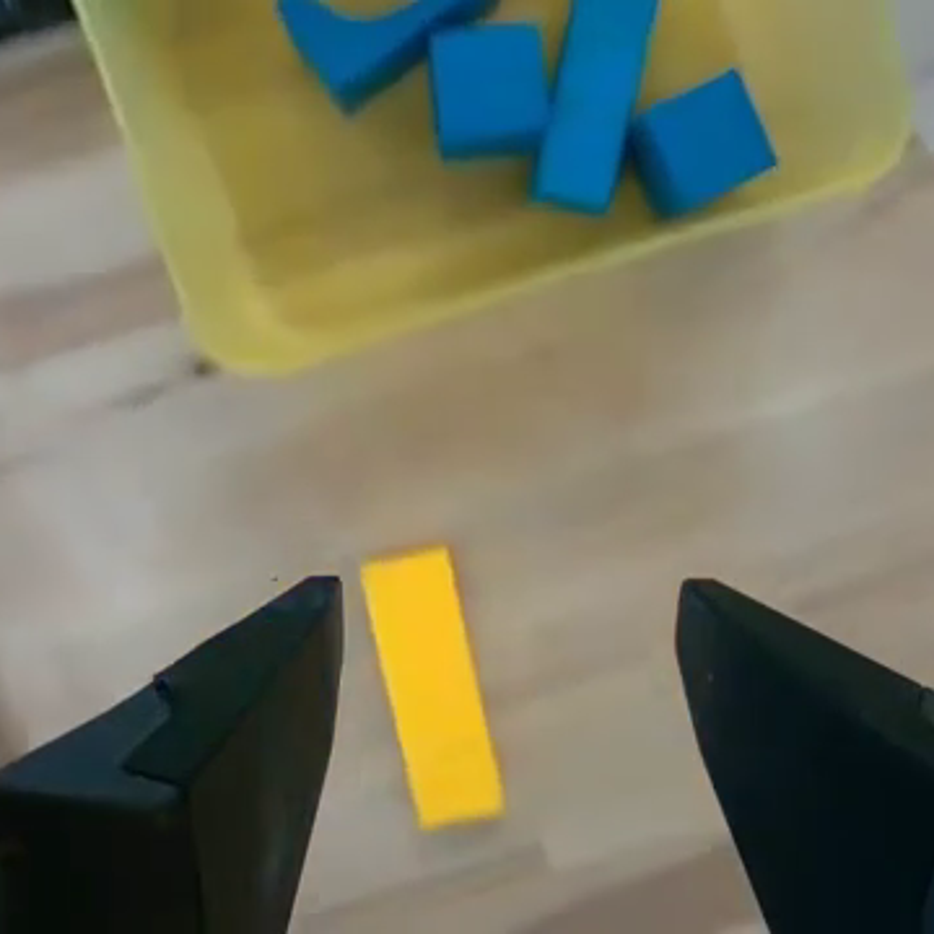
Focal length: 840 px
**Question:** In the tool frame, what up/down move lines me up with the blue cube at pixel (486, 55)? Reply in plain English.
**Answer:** In the gripper's own frame, the vertical correction needed to align with the blue cube at pixel (486, 55) is 8.5 centimetres up.

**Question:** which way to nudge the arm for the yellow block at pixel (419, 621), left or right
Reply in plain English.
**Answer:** Left, as far as I can tell.

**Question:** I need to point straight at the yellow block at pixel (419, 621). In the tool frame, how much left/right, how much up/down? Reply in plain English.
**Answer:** To line the gripper up with the yellow block at pixel (419, 621) in its own frame, it should move 2.0 centimetres to the left and 8.2 centimetres down.

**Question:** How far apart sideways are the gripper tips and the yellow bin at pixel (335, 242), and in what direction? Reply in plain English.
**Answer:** 4.7 centimetres to the left or so.

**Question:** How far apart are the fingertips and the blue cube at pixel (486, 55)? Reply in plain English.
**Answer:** Approximately 18.1 centimetres.

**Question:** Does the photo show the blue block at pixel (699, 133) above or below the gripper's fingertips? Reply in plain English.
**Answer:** In the photo, the blue block at pixel (699, 133) is above the gripper's fingertips.

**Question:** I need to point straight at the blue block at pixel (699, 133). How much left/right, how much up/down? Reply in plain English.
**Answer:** Translate 6.0 centimetres to the right and 6.5 centimetres up.

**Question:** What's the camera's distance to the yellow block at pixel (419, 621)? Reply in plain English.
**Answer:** 27.2 centimetres or so.

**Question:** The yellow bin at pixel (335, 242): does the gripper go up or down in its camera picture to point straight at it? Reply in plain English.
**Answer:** Go up.

